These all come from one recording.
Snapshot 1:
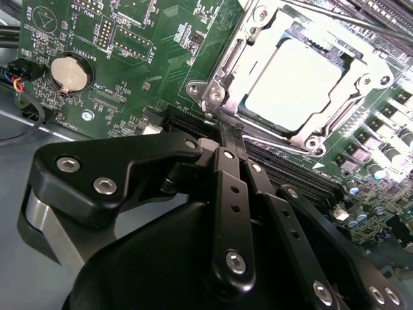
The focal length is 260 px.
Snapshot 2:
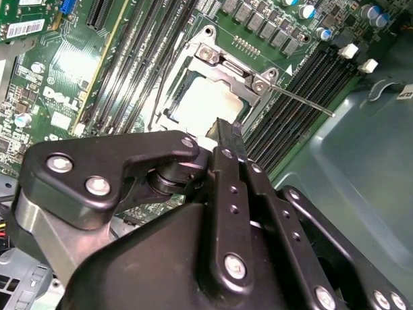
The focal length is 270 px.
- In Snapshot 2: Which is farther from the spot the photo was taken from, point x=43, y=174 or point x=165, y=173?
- point x=165, y=173
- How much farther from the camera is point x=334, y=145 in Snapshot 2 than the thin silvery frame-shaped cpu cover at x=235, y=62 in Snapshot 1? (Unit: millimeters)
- 73mm
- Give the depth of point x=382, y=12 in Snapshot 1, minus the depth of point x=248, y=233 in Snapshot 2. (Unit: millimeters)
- 48mm
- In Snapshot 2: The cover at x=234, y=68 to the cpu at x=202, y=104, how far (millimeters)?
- 35mm
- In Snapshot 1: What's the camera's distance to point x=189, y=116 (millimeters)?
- 159mm
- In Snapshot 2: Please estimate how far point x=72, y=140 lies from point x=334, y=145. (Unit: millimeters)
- 190mm
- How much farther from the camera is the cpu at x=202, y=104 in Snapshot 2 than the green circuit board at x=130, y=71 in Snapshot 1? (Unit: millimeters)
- 55mm
